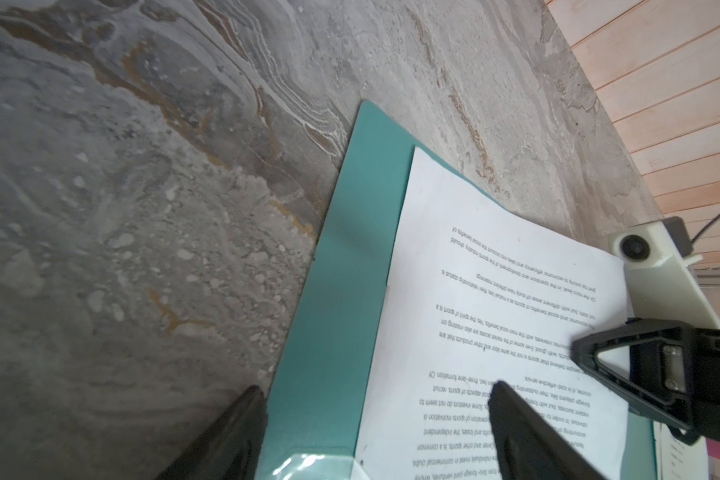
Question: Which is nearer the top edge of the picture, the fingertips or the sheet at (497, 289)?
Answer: The sheet at (497, 289).

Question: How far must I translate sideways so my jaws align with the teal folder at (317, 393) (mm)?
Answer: Left: 23 mm.

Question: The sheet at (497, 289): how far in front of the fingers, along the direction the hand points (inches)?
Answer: Roughly 3.5 in.

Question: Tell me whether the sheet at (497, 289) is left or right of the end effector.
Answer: Right.

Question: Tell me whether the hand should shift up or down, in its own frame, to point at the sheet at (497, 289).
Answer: Down.

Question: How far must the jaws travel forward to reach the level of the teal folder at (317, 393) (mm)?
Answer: Roughly 12 mm.

